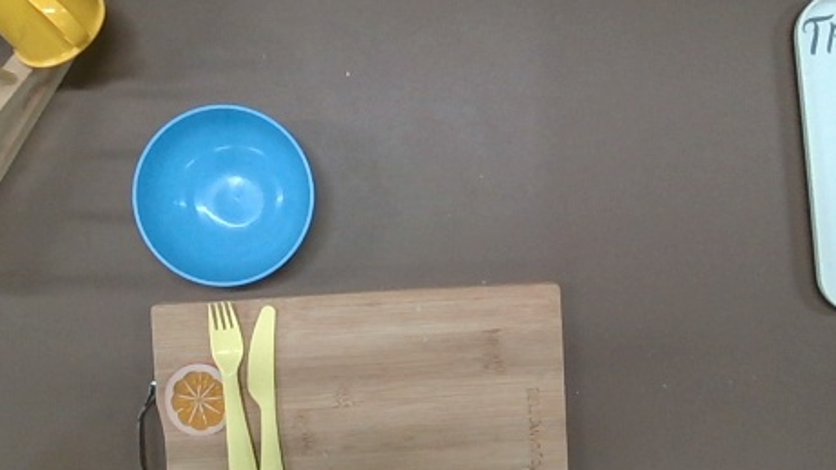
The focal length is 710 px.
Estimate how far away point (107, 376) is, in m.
0.579
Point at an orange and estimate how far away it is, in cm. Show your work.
Position in the image: (196, 400)
Edge pixels: (194, 365), (194, 434)
Size in pixels = 434 - 365 = 69 px
Real size ≈ 5.6 cm
Depth = focal length × real size / size in pixels = 710 × 5.6 / 69 = 57.6 cm
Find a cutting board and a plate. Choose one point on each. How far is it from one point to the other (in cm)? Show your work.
Cutting board: pixel (421, 396), depth ≈ 56.8 cm
Plate: pixel (223, 184), depth ≈ 56.6 cm
Offset in the image plane ≈ 23.4 cm
Depth offset = 56.8 - 56.6 = 0.2 cm
Total distance = √(offset in the image plane² + depth offset²) = √(23.4² + 0.2²) = 23.4 cm
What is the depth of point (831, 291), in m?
0.581
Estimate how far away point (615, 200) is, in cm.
58.3
